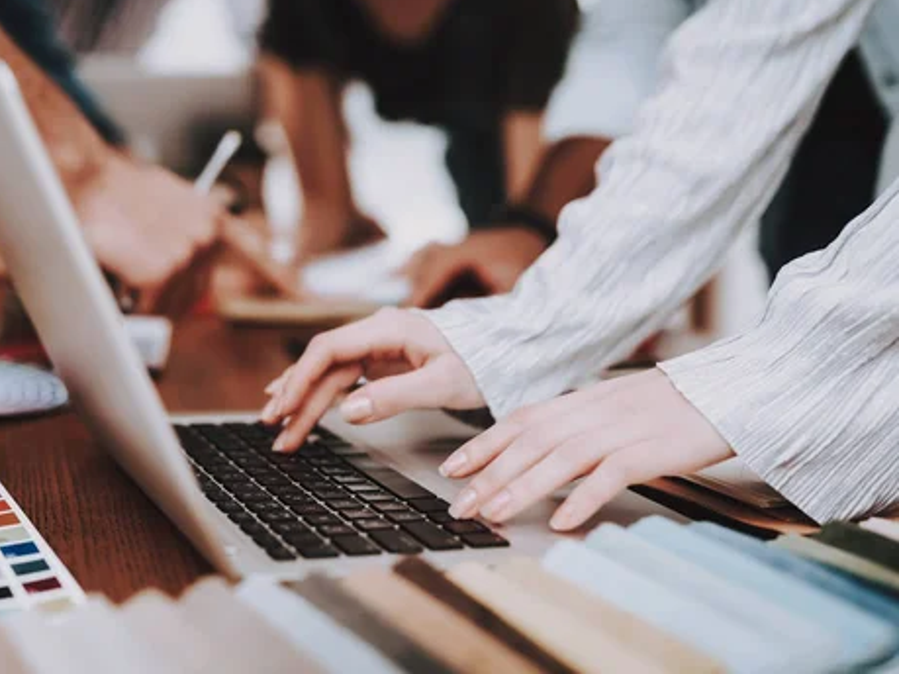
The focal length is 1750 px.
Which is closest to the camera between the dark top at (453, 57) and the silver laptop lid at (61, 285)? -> Going with the silver laptop lid.
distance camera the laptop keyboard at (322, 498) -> It's roughly 75.3 cm from the lens.
